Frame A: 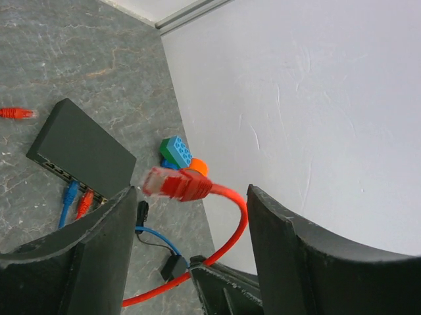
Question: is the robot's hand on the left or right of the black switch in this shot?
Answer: right

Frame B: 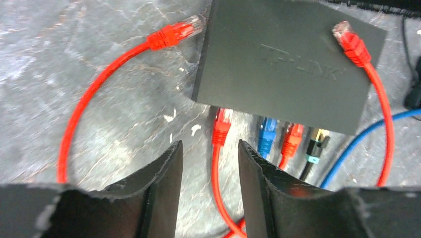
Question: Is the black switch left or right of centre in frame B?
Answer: right

